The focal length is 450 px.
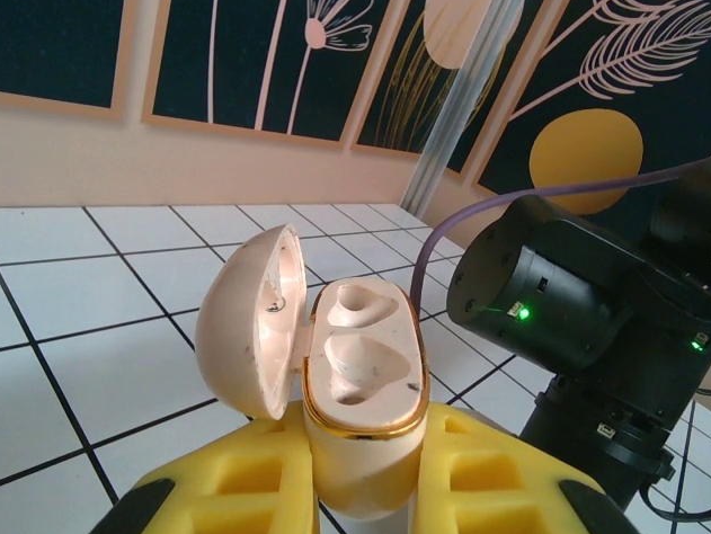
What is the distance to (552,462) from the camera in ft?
0.221

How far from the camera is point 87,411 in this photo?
27.9 centimetres

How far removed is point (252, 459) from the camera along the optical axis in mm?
70

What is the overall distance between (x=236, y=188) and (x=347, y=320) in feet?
1.843

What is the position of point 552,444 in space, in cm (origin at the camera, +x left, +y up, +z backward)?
(-9.7, -8.8, -21.9)

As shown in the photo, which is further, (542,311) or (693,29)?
(693,29)

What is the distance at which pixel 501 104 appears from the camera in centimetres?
83.5

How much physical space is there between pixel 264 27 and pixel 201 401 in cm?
42.7

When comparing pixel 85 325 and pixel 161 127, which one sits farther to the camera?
pixel 161 127

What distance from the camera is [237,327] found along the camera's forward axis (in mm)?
71

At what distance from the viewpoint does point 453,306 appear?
0.732 ft

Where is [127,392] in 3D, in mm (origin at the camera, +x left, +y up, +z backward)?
(157, -87, -303)

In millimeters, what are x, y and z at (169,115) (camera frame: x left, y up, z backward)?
(209, 170, -497)

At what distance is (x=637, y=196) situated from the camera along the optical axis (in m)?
0.716

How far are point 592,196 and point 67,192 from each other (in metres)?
0.766

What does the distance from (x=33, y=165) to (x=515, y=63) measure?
2.509ft

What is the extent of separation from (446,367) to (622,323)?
0.291 meters

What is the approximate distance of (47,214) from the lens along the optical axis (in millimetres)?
445

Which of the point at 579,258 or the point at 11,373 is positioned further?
the point at 11,373

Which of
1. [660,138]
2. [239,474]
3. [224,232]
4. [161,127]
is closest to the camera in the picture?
[239,474]

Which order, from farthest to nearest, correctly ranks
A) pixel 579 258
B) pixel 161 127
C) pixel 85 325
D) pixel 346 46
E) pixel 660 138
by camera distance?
1. pixel 660 138
2. pixel 346 46
3. pixel 161 127
4. pixel 85 325
5. pixel 579 258

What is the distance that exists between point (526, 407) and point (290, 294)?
0.437m

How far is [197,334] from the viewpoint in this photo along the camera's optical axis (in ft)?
0.245
